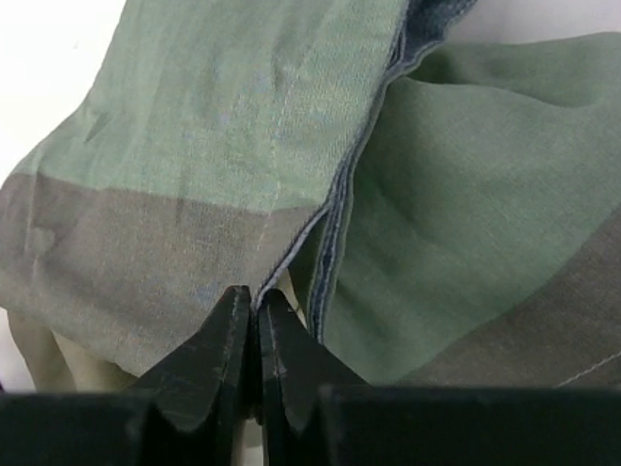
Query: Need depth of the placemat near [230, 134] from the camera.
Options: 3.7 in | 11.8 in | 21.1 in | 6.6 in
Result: 6.6 in
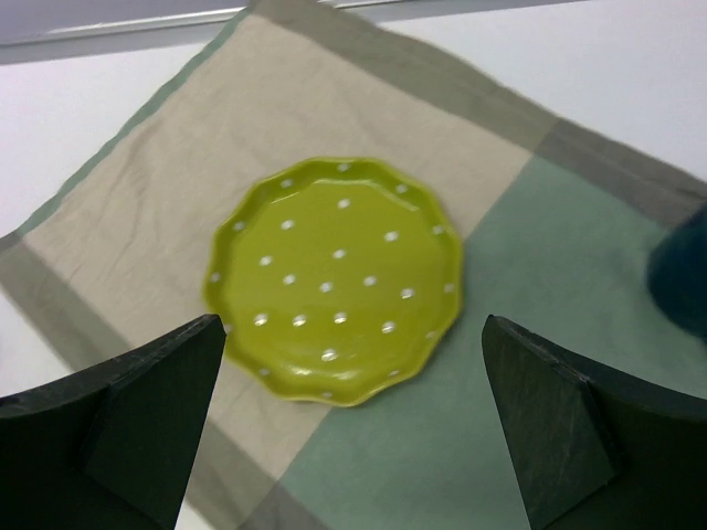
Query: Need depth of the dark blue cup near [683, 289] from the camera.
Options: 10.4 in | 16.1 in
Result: 10.4 in
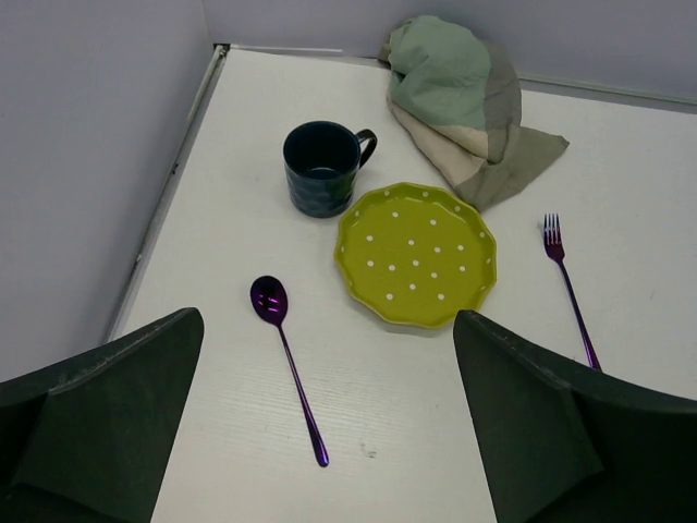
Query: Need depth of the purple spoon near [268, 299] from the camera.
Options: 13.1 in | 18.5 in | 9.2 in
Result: 18.5 in
